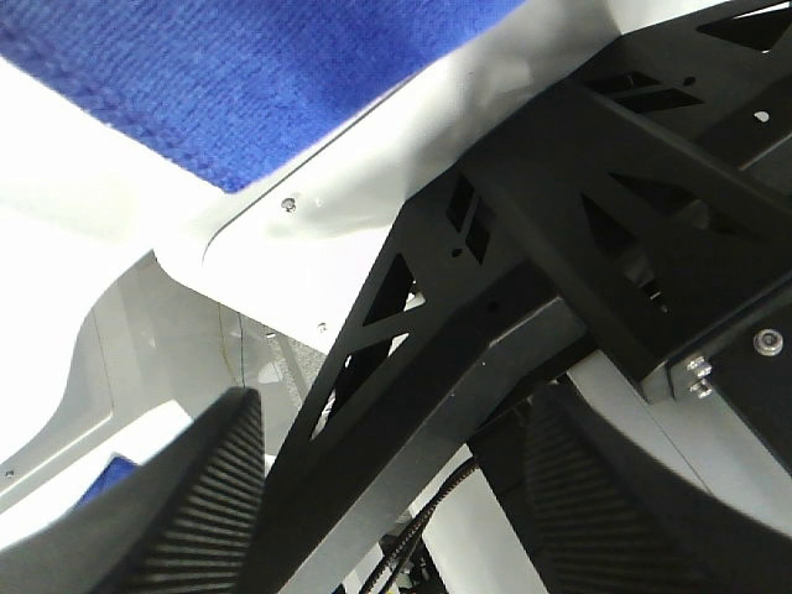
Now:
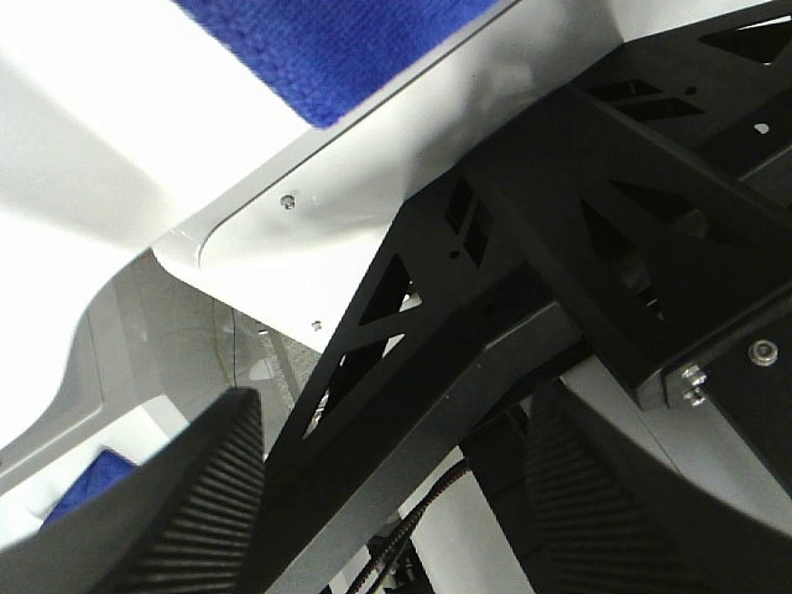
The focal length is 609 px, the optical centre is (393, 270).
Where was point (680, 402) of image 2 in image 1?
[686, 395]
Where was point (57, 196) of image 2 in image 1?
[51, 205]
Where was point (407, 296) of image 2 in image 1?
[411, 295]
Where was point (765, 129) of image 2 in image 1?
[765, 117]
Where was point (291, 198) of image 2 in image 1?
[292, 201]
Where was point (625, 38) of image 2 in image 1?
[623, 31]
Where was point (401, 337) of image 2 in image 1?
[405, 336]
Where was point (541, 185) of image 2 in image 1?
[541, 180]
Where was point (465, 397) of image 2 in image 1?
[471, 395]
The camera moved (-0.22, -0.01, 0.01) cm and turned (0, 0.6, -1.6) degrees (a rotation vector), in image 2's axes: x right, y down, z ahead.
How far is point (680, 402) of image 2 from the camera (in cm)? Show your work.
Match in image 1: (686, 395)
Lens distortion: small
With the camera's turn undone = (686, 395) rotated by (0, -0.6, 1.6) degrees = (675, 402)
Disparity in x = 675 - 680 = -5 px, too small to triangulate
Estimated depth: about 26.4 cm
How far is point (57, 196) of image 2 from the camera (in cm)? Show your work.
Match in image 1: (51, 205)
Lens distortion: small
With the camera's turn undone = (51, 205) rotated by (0, -0.6, 1.6) degrees = (45, 195)
Disparity in x = 45 - 57 = -12 px
Pixels from centre = 45 - 393 = -348 px
Depth = (focal length * move right - pixels from centre * move ahead) / disparity = (609 * (-0.22) - (-348) * 0.01) / (-12) = (-133.98 - (-3.48)) / (-12) = -130.5 / (-12) = 10.9 cm
